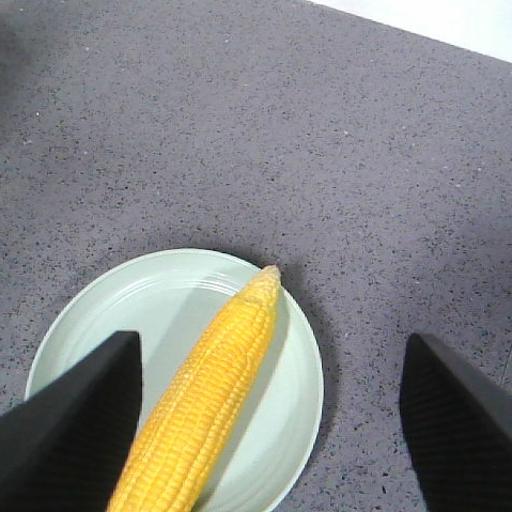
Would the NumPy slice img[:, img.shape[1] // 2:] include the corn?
No.
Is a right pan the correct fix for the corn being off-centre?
No.
